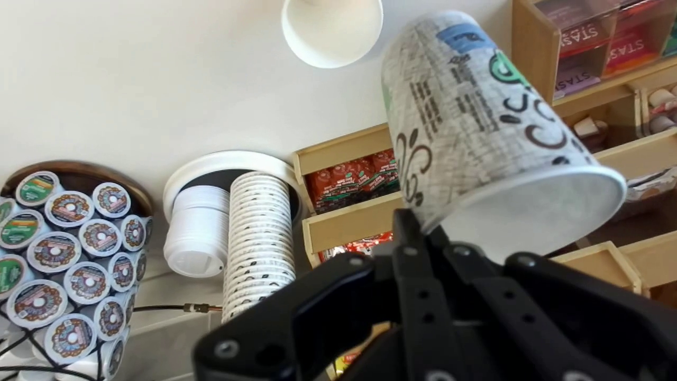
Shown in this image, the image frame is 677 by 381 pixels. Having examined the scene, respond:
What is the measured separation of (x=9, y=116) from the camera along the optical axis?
47.2 centimetres

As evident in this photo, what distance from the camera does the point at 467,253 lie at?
0.13 meters

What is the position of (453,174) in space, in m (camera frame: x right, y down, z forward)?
(0.041, -0.006, 0.141)

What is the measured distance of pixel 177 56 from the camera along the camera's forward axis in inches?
17.76

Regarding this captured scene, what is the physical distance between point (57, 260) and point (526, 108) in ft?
1.68

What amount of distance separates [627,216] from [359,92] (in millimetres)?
421

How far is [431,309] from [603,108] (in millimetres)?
661

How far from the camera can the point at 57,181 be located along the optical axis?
507mm

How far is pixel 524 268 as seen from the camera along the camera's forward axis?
0.382 feet

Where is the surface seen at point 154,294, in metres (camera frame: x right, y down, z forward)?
(-0.361, 0.198, 0.750)

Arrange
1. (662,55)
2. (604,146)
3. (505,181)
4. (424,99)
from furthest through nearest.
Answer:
(604,146) → (662,55) → (424,99) → (505,181)

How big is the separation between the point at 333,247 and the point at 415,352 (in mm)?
407

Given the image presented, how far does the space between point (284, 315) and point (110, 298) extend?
47.3cm

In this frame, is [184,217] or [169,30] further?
[184,217]

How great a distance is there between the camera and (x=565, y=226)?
0.573ft

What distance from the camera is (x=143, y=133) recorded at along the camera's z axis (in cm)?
52.4

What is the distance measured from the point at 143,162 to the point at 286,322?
1.797 ft

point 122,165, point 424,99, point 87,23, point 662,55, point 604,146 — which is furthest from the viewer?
point 604,146

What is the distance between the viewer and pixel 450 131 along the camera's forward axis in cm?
15.0

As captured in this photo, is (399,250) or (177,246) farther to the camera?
(177,246)

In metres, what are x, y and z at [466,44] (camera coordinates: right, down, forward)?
(0.056, -0.066, 0.174)

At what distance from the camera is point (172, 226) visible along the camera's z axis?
554 mm

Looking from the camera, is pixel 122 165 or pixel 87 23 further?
pixel 122 165
